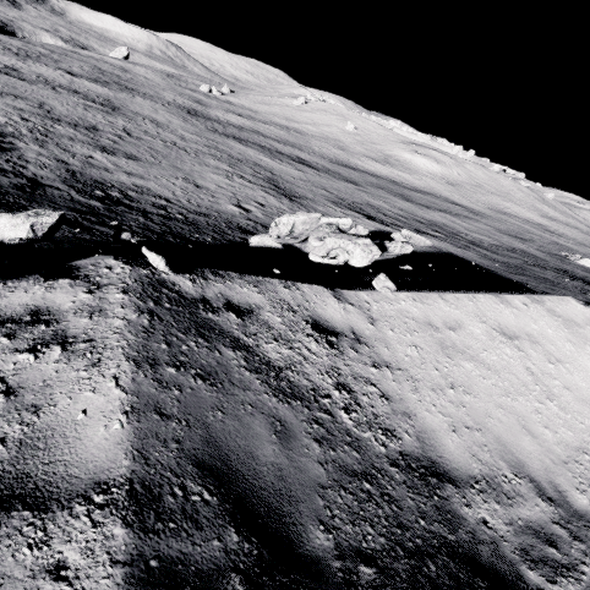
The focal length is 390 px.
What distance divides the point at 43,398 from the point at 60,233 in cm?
1331

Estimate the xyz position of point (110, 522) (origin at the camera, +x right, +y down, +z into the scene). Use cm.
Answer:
(-115, 141, 260)

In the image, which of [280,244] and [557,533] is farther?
[280,244]

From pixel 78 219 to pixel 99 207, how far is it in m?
3.30

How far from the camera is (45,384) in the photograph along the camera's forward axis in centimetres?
350

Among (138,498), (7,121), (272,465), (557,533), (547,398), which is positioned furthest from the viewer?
(7,121)

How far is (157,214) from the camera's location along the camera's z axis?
2118 cm

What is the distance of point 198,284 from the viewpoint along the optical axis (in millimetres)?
5461

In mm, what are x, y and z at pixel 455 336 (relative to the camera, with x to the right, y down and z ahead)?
(2925, 723, 7085)

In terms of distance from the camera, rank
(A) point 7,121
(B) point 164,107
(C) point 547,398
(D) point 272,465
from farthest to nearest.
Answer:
1. (B) point 164,107
2. (A) point 7,121
3. (C) point 547,398
4. (D) point 272,465

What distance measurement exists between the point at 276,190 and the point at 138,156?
12.2 metres

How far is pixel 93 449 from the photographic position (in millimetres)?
3003

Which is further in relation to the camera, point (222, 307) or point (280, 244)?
point (280, 244)

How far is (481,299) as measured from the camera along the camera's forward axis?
8141mm

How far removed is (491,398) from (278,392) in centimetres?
365

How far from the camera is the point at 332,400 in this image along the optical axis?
193 inches

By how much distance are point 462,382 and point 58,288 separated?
578 centimetres

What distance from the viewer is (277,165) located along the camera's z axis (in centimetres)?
4872

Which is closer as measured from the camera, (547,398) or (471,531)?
(471,531)

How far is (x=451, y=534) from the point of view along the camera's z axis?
4.11m

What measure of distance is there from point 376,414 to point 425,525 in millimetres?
1307

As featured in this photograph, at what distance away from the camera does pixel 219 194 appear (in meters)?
29.6

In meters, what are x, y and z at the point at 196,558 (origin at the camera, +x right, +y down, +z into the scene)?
(-0.63, 1.69, 2.68)
